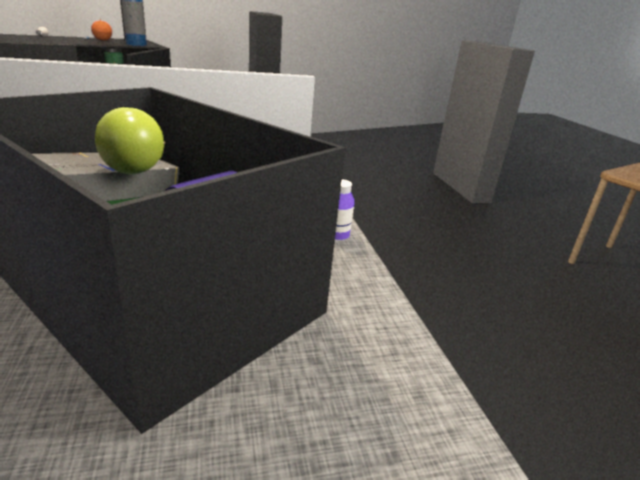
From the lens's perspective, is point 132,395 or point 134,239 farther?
point 132,395

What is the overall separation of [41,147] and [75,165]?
104mm

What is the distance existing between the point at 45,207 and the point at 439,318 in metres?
1.502

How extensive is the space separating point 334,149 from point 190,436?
309 millimetres

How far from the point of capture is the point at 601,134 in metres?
5.009

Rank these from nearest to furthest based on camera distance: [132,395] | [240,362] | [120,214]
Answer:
[120,214] → [132,395] → [240,362]

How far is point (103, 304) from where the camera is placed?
13.93 inches

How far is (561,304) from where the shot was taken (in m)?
1.828

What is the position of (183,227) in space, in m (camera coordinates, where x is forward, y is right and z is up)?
(0.346, -0.107, 0.010)

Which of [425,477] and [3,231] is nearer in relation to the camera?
[425,477]

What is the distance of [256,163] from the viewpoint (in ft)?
1.860

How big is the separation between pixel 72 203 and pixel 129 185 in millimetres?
245

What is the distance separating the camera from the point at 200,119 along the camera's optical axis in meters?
0.615

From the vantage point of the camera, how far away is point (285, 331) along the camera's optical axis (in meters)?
0.515

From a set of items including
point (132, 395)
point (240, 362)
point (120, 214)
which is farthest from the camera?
point (240, 362)

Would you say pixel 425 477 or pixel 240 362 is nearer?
pixel 425 477

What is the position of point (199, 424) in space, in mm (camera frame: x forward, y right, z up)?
(409, -112, -171)

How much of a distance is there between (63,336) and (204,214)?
0.242 m

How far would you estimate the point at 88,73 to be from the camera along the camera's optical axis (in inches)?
40.60

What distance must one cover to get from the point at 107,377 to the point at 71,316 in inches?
2.76

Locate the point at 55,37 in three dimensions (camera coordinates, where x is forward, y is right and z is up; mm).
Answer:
(1706, -1023, 783)

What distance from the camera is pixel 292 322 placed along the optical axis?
1.706ft

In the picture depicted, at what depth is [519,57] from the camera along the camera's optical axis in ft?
7.784
